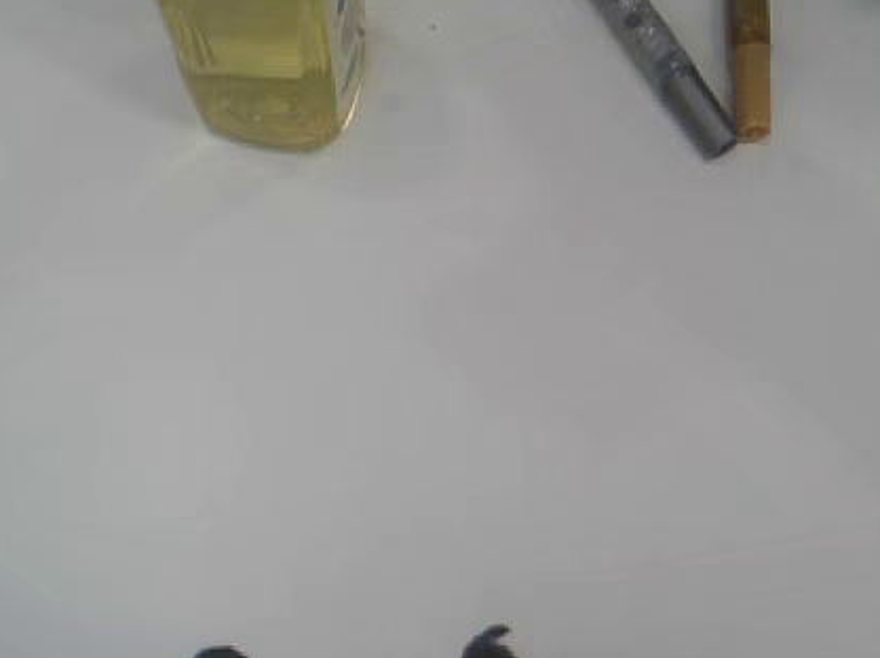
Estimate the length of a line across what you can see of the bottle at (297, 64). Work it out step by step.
Actual span ≈ 6.7 cm
Opposite edges: (178, 64), (364, 64)
Span in pixels = 364 − 178 = 186 px
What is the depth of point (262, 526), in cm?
36.1
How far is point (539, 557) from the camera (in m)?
0.35
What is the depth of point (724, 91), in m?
0.38
